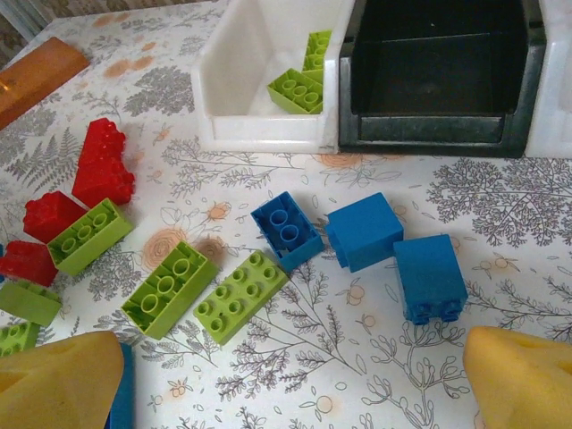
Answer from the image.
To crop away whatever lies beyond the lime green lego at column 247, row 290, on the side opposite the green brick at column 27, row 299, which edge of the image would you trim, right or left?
right
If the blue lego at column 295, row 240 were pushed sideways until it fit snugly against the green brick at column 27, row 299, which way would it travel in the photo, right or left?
left
